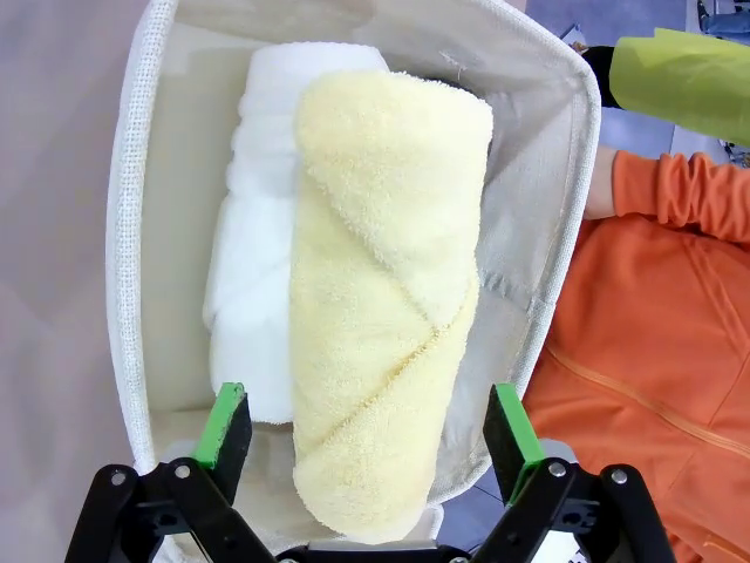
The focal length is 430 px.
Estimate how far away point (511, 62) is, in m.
0.199
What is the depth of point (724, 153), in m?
2.671
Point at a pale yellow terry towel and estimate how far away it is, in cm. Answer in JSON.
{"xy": [394, 143], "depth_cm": 13.4}
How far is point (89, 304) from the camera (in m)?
0.222
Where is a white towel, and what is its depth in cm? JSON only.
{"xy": [246, 307], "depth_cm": 21.4}
